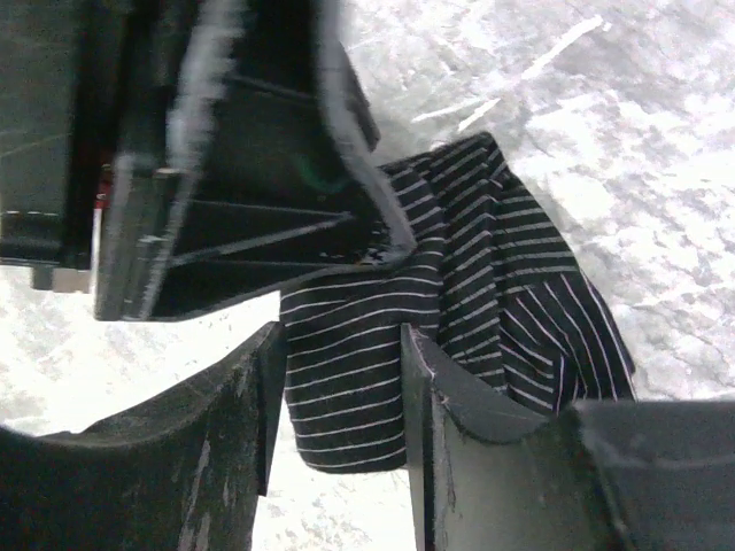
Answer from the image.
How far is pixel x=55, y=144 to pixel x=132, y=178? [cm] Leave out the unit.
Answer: 1.5
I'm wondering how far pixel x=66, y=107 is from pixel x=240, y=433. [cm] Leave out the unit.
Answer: 6.3
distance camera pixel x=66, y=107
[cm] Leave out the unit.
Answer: 7.1
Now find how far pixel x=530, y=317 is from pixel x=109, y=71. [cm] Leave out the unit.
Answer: 13.0
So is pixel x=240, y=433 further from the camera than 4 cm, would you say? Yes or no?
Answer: yes
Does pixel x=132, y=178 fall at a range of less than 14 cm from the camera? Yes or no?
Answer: yes
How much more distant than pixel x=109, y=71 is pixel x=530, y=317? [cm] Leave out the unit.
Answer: 8.2
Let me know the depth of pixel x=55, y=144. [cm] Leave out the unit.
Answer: 7.6
